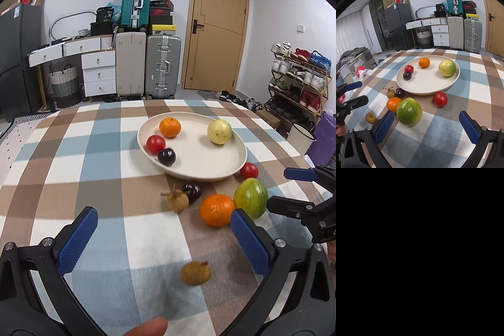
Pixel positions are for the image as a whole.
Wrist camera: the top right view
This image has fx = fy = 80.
<question>Find the distance between the bench at x=481, y=82 and the camera. Use a full sentence.</question>
<answer>The photo places the bench at x=481, y=82 at a depth of 21.5 cm.</answer>
<question>How wide does the hand have to open to take the red tomato at x=440, y=99? Use a full sentence.</question>
<answer>The red tomato at x=440, y=99 measures 3.4 cm across.</answer>
<question>Which one is closer to the lens, the green fruit at x=409, y=111 or the dark plum at x=400, y=92, in this image? Use a full sentence.</question>
<answer>Checking the green fruit at x=409, y=111 against the dark plum at x=400, y=92, the one with less depth is the green fruit.</answer>
<question>What's the spatial distance between the tablecloth at x=481, y=90 and the red tomato at x=440, y=99? Use a full sentence.</question>
<answer>The tablecloth at x=481, y=90 and the red tomato at x=440, y=99 sit about 13.4 cm from each other.</answer>
<question>Find the depth of the orange at x=393, y=105. Use a full sentence.</question>
<answer>Along the camera's viewing axis, the orange at x=393, y=105 is 16.7 cm out.</answer>
